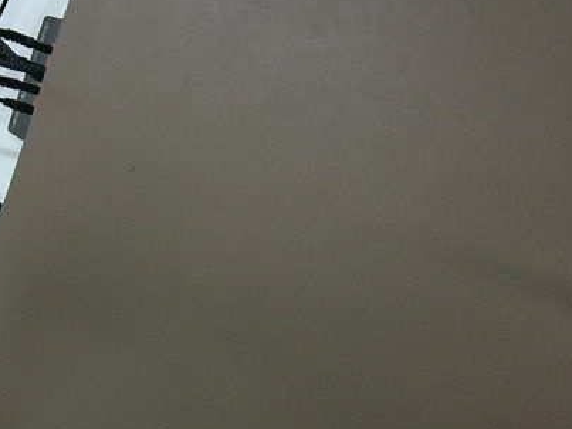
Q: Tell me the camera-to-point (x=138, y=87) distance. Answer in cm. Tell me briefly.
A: Relative to the camera, point (x=138, y=87) sits at a depth of 33.8 cm.
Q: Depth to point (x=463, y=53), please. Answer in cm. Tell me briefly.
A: Measured from the camera, point (x=463, y=53) is 27.5 cm away.
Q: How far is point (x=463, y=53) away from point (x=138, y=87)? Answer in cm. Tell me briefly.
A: Between point (x=463, y=53) and point (x=138, y=87), the distance is 16.2 cm.
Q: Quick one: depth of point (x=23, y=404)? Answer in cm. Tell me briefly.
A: Point (x=23, y=404) appears at a camera distance of 35.1 cm.
